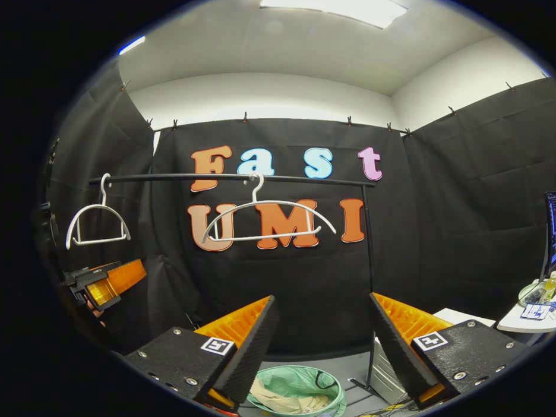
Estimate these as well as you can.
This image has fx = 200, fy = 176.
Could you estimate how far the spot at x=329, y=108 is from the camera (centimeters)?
roughly 166.9 cm
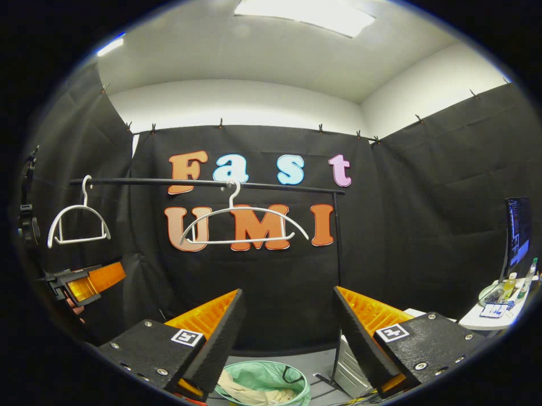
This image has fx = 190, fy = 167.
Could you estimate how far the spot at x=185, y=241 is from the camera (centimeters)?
roughly 110.0 cm
